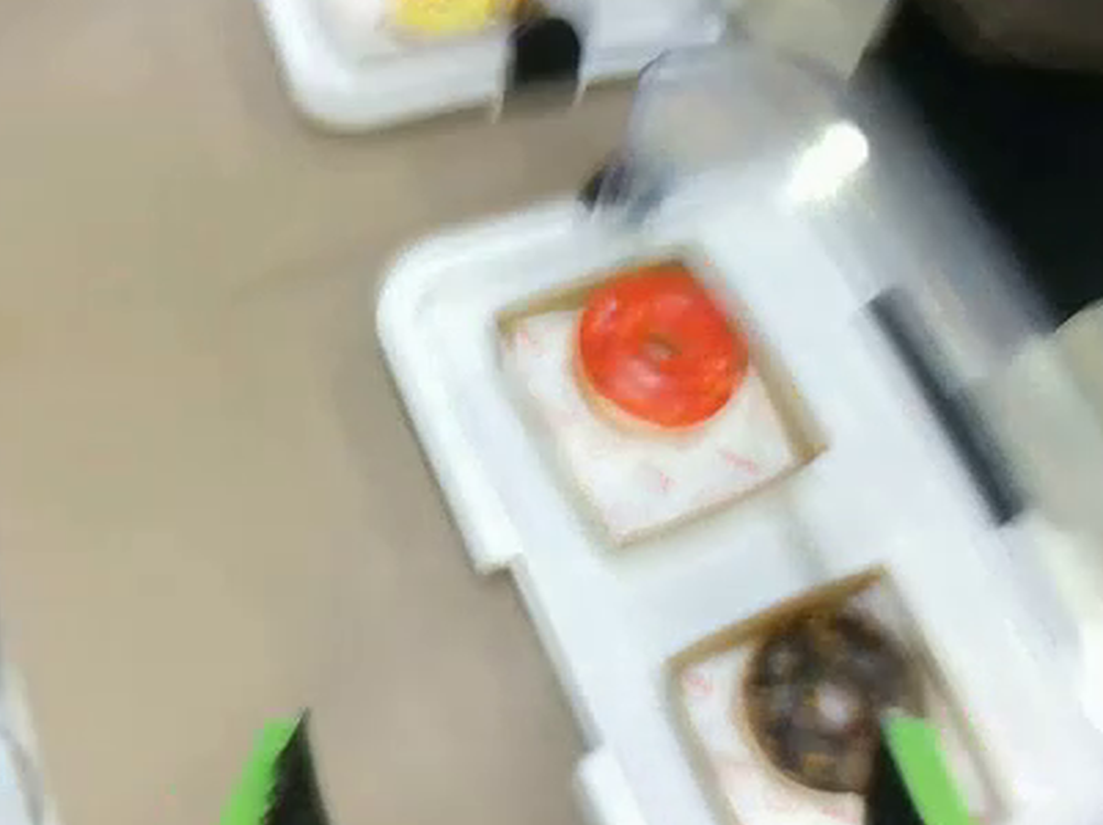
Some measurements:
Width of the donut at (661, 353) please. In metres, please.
Around 0.089 m.
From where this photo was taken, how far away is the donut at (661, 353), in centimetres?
Around 50.8 cm.
